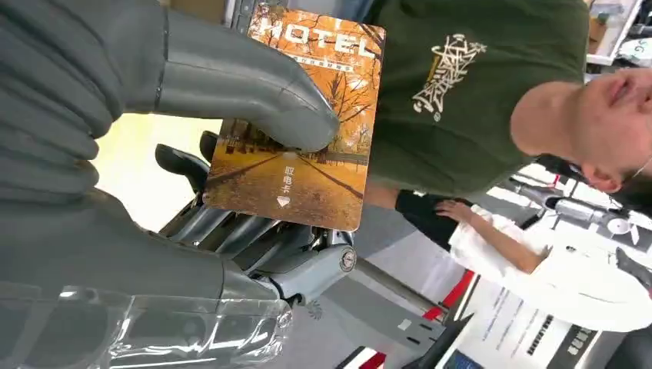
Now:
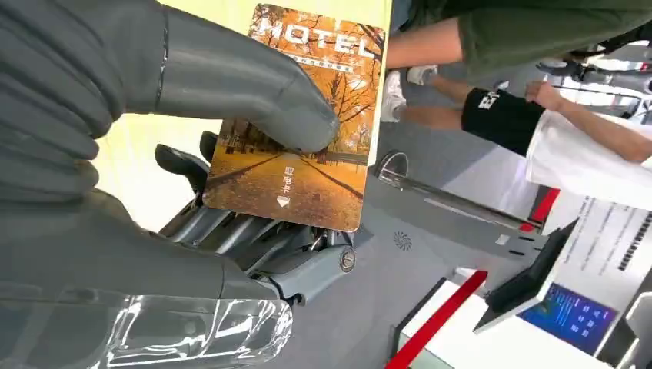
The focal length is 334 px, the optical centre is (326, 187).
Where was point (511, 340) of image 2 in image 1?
out of view
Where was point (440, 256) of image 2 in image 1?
[346, 332]
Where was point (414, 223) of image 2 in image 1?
[328, 294]
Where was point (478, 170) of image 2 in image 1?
[411, 242]
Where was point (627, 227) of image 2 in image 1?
[536, 315]
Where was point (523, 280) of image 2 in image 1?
[415, 367]
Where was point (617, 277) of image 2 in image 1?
[525, 360]
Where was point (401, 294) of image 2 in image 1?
[318, 357]
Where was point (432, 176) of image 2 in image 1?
[365, 243]
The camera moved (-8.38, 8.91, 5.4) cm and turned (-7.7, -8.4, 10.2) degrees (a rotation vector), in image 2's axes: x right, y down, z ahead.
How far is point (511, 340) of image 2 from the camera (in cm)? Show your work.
Match in image 1: out of view, so can't triangulate
Estimated depth ≈ 305.8 cm
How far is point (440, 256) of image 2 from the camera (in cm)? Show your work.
Match in image 1: (346, 332)
Lens distortion: small
Corrected for the turn = (346, 332) rotated by (7.7, 8.4, -10.2) degrees = (415, 274)
Shift in x = 415 − 440 = -25 px
Pixels from centre = 415 − 326 = 89 px
Depth = (focal length × move right − pixels from centre × move ahead) ÷ shift = (334 × (-8.38) − 89 × 5.4) ÷ (-25) = (-2798.92 − 480.6) ÷ (-25) = -3279.52 ÷ (-25) = 131.2 cm
